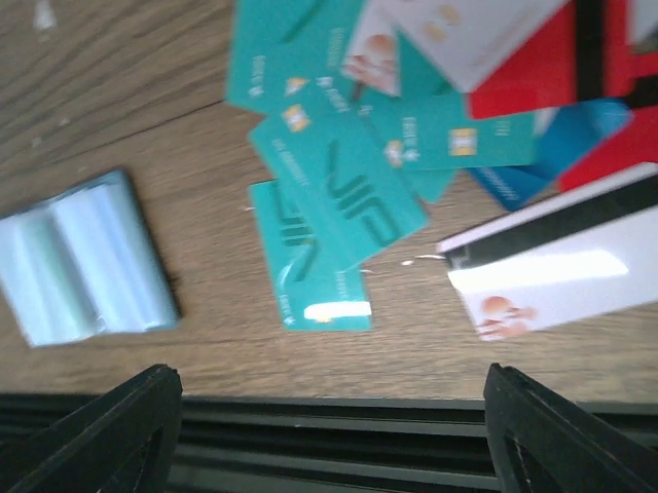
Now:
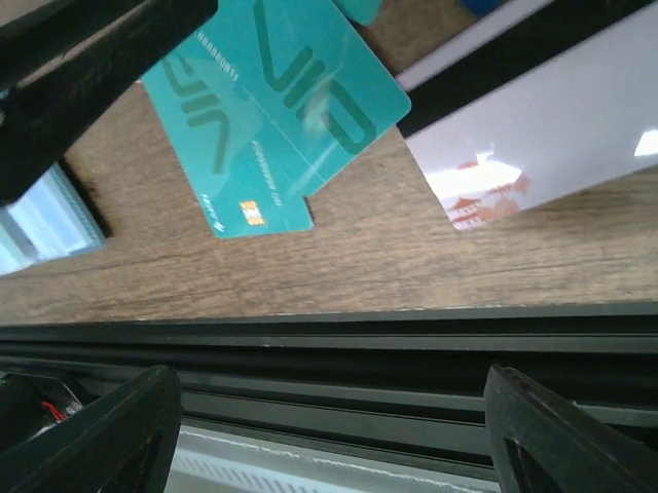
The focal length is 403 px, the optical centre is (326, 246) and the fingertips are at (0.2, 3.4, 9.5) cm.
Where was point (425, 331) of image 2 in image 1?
[442, 419]
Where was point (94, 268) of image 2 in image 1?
[150, 344]
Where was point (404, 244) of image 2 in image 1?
[442, 348]
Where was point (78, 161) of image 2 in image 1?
[171, 256]
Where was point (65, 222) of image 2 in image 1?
[147, 303]
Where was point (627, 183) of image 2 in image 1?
[598, 320]
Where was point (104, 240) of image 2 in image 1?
[177, 321]
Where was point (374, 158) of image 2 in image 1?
[426, 285]
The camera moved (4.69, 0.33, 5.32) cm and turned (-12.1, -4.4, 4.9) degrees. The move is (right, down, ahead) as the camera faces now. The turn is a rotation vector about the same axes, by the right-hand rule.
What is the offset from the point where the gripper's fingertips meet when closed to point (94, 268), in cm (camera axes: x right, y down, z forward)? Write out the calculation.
Same point in image 1: (150, 344)
Lens distortion: small
With the camera's turn undone = (150, 344) rotated by (12.1, 4.4, -4.9) degrees = (195, 268)
Shift in x = 195 - 94 = 101 px
Pixels from centre = 195 - 326 = -131 px
Depth = (focal length * move right - pixels from centre * move ahead) / shift = (403 * 4.69 - (-131) * 5.32) / 101 = (1890.07 - (-696.92)) / 101 = 2586.99 / 101 = 25.6 cm
Right of the camera: about -15.0 cm
Down from the camera: about 1.4 cm
From the fingertips = (right, down, depth) - fingertips = (-15.0, 1.4, 25.6) - (0.2, 3.4, 9.5) = (-15.2, -2.0, 16.1) cm
Between the fingers? no
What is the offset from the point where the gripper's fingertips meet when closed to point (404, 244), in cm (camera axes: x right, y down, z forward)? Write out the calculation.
Same point in image 1: (442, 348)
Lens distortion: small
With the camera's turn undone = (442, 348) rotated by (12.1, 4.4, -4.9) degrees = (477, 251)
Shift in x = 477 - 404 = 73 px
Pixels from centre = 477 - 326 = 151 px
Depth = (focal length * move right - pixels from centre * move ahead) / shift = (403 * 4.69 - 151 * 5.32) / 73 = (1890.07 - 803.32) / 73 = 1086.75 / 73 = 14.9 cm
Right of the camera = (x - centre x) * depth / focal length = (404 - 326) * 14.9 / 403 = 2.9 cm
Down from the camera = (y - centre y) * depth / focal length = (244 - 246) * 14.9 / 403 = -0.1 cm
From the fingertips = (right, down, depth) - fingertips = (2.9, -0.1, 14.9) - (0.2, 3.4, 9.5) = (2.7, -3.5, 5.4) cm
Between the fingers? no
